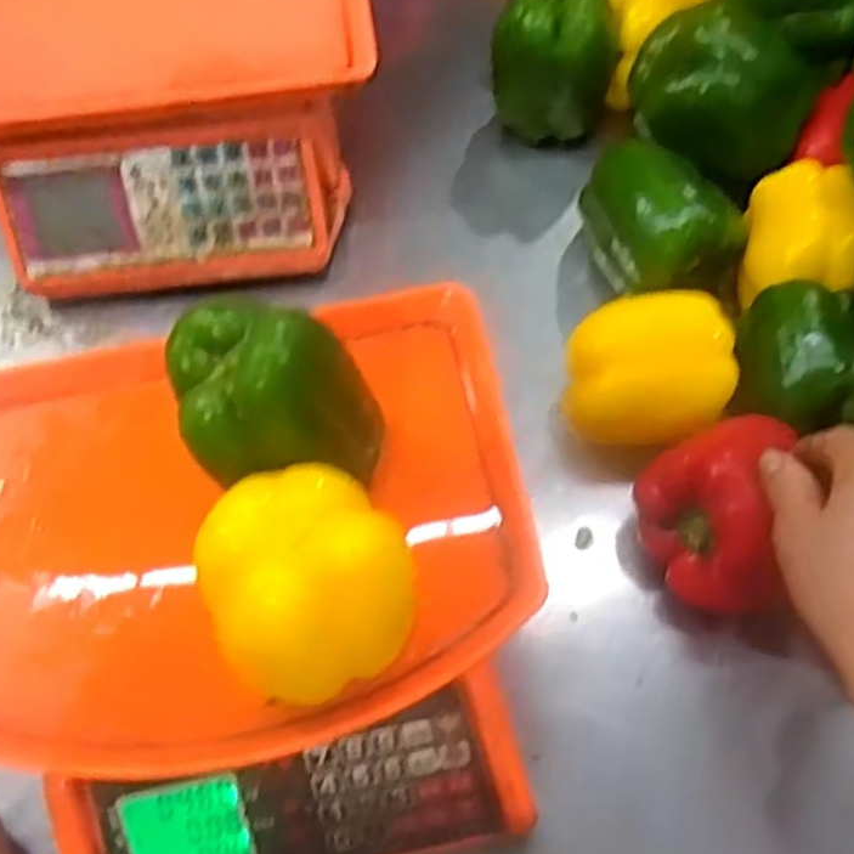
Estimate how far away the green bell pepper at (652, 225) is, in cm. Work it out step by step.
Opposite edges: (579, 213), (742, 213)
Real size ≈ 10.8 cm
Size in pixels = 742 − 579 = 163 px
Focal length ≈ 940 px
Distance from the camera = focal length × real size ÷ size in pixels = 940 × 10.8 ÷ 163 = 62.3 cm
